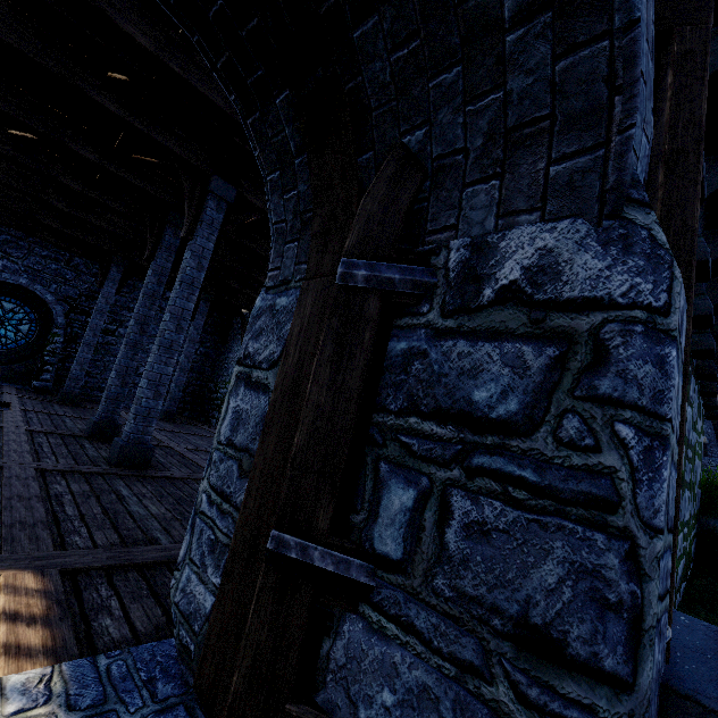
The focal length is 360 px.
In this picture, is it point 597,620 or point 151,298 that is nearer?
point 597,620

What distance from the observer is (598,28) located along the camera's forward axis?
1.16 metres

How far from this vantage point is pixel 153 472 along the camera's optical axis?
5990mm

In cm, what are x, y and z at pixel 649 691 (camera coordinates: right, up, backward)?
(68, -77, -85)

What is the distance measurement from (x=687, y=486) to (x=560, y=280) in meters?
4.78

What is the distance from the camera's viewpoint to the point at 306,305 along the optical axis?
2115 mm

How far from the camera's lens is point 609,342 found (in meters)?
1.03

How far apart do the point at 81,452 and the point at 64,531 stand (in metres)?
3.62

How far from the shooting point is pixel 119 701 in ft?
5.59

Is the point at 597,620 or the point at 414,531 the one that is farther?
the point at 414,531

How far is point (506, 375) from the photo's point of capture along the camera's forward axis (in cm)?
120

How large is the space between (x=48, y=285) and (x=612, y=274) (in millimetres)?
18177

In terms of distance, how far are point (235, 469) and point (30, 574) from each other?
1.79m

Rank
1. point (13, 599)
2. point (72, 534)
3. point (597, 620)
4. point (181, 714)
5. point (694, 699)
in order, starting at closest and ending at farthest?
point (597, 620) → point (694, 699) → point (181, 714) → point (13, 599) → point (72, 534)

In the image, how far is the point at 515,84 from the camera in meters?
1.35

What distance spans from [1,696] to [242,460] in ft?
4.46

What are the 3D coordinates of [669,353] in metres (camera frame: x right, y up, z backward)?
(0.85, 0.01, -0.99)

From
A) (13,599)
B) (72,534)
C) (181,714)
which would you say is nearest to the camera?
(181,714)

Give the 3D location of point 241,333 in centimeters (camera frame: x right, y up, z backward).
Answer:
(-536, 117, -1651)

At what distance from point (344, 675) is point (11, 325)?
1864 cm

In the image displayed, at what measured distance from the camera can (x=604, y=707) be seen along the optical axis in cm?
84

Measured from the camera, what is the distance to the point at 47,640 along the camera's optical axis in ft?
6.47

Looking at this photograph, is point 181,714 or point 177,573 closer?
point 181,714
